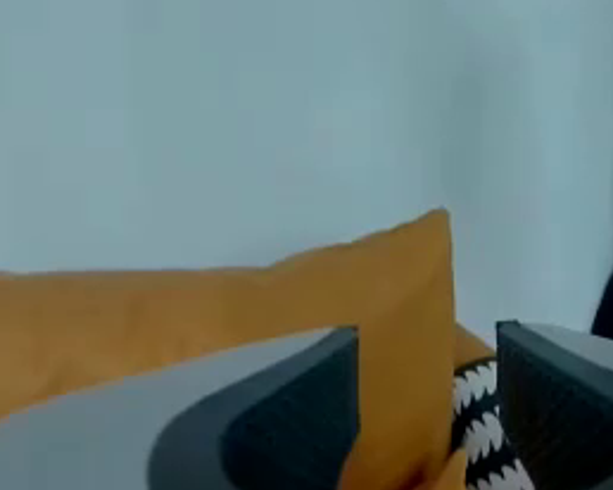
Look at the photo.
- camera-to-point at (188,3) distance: 33 cm
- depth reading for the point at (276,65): 38 cm
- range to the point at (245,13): 35 cm
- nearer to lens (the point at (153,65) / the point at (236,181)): The point at (153,65)
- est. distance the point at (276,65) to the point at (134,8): 16 cm
